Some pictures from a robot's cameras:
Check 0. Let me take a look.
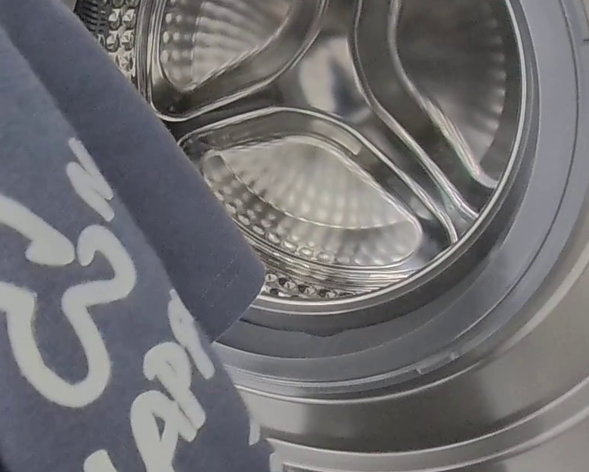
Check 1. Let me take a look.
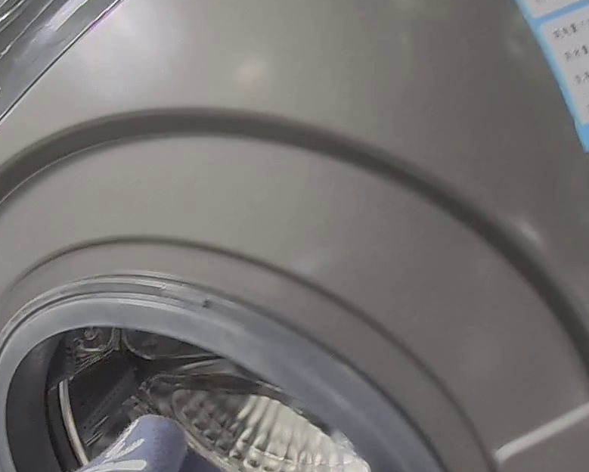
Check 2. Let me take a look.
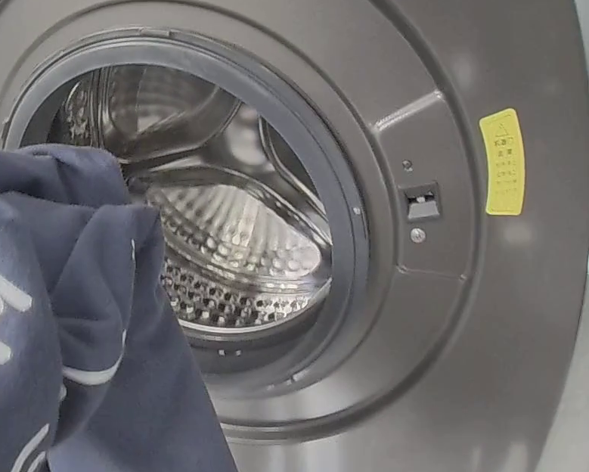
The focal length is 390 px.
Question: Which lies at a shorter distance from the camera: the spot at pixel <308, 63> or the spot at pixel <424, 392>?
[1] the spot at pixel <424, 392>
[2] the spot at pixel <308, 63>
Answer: 2

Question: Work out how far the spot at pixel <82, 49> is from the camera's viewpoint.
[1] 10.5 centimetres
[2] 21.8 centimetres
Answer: 2

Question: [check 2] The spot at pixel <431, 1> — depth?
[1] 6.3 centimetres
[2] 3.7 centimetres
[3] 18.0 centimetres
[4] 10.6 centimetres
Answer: 3

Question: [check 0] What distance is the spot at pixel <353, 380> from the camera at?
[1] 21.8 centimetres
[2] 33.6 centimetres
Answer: 1

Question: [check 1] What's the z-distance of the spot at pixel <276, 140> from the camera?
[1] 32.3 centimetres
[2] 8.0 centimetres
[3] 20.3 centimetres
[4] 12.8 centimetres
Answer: 4

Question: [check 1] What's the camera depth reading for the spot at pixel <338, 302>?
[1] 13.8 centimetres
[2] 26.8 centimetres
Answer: 1

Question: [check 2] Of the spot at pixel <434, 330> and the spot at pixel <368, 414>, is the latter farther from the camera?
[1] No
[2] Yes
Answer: 2

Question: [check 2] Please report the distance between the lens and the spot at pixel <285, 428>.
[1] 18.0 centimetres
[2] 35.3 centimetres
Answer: 2

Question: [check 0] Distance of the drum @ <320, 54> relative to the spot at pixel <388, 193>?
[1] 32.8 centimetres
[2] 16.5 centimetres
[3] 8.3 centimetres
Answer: 2

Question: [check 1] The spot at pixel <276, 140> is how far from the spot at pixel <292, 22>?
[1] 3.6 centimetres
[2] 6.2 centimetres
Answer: 1

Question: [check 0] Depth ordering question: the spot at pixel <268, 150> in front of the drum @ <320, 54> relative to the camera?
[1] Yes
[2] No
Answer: 2

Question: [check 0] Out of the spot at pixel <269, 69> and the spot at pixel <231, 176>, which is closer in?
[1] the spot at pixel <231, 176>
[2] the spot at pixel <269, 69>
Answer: 2

